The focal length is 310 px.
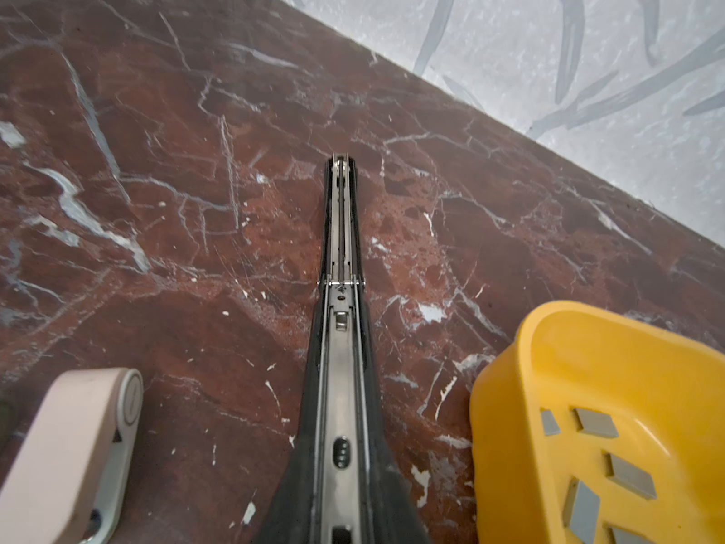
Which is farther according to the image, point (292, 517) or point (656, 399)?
point (656, 399)

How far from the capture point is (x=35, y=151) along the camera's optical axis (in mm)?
204

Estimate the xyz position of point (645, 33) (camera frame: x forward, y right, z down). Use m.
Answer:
(0.395, 0.331, -0.264)

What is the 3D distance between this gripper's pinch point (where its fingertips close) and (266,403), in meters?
0.08

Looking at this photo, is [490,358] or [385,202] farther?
[385,202]

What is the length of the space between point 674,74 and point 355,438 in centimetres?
55.5

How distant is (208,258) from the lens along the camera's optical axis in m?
0.20

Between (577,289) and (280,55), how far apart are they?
0.43 m

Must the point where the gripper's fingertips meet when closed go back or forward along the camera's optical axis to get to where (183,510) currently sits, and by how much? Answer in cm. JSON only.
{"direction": "forward", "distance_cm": 3.3}

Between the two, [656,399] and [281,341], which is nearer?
[281,341]

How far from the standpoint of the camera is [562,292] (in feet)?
0.94

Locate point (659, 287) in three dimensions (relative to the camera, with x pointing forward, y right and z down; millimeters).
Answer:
(338, 298, 15)

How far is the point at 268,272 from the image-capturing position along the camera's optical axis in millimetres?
206

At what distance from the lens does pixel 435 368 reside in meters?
0.20

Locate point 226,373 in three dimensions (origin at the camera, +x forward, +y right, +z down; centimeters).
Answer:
(16.2, -7.6, 5.2)

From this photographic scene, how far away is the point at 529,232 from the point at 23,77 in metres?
0.48

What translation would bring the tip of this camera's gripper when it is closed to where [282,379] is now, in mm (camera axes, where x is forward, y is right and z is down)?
(76, -37, 6)

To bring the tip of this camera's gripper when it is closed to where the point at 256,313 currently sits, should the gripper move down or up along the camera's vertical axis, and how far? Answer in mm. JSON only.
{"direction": "up", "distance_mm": 26}

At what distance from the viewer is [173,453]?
136 millimetres

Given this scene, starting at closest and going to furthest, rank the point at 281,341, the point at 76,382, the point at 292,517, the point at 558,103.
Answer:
1. the point at 292,517
2. the point at 76,382
3. the point at 281,341
4. the point at 558,103

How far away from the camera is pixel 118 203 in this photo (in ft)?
0.66

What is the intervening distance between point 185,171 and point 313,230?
11.3 cm

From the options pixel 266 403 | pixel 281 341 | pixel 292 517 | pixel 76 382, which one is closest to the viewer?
pixel 292 517

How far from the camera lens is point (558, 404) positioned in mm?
214

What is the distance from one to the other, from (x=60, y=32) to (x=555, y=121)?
0.62 meters

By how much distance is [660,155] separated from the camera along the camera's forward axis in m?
0.45

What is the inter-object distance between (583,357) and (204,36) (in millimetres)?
500
